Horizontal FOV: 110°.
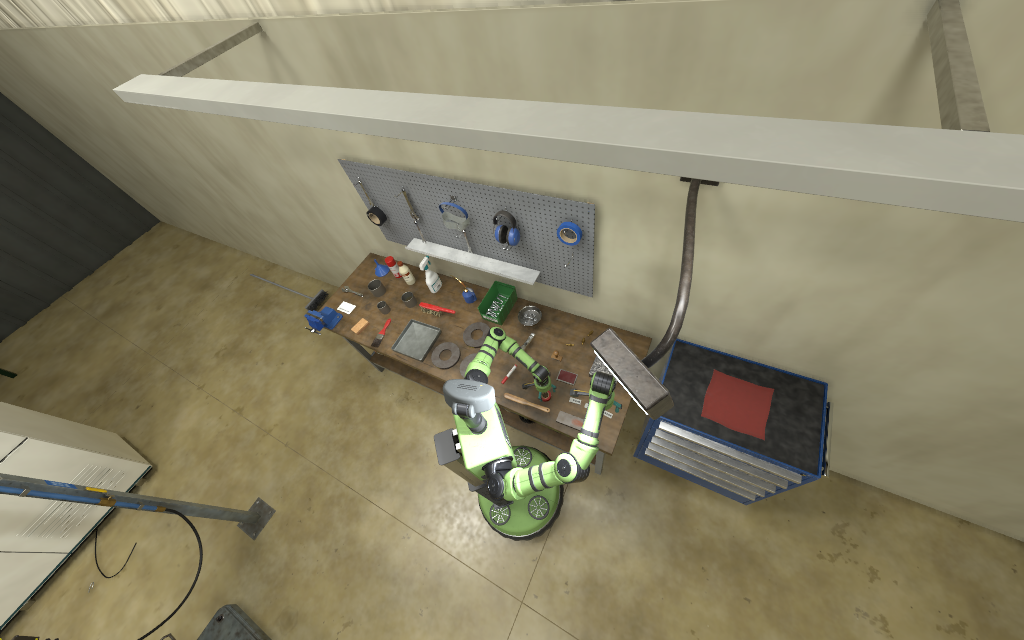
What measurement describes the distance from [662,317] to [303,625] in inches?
115.79

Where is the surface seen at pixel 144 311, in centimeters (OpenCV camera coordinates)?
(-446.6, -10.3, 436.0)

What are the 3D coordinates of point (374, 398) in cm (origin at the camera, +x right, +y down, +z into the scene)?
(-120.8, 69.0, 315.3)

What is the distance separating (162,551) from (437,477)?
2.18 metres

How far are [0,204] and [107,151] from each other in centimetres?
166.4

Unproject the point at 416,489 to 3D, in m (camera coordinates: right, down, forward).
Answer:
(-0.709, 1.259, 2.665)

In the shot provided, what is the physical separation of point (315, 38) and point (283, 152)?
3.424 ft

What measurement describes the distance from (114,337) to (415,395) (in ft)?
13.07

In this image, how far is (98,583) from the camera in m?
2.68

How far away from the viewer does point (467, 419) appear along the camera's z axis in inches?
47.34

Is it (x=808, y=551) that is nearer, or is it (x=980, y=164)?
(x=980, y=164)

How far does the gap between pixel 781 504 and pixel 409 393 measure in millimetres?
2771

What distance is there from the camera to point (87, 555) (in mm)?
2808

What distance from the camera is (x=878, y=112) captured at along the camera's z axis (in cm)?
86.7

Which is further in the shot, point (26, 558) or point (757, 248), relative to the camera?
point (26, 558)

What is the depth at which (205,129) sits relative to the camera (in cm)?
249.9

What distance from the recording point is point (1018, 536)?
195.0cm

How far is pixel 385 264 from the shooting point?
275.8cm

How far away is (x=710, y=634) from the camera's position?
6.479 feet

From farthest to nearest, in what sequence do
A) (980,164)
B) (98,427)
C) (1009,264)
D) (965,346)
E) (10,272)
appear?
1. (10,272)
2. (98,427)
3. (965,346)
4. (1009,264)
5. (980,164)

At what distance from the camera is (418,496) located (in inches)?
103.75

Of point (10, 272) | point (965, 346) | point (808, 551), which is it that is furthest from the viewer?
point (10, 272)

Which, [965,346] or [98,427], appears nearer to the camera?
[965,346]
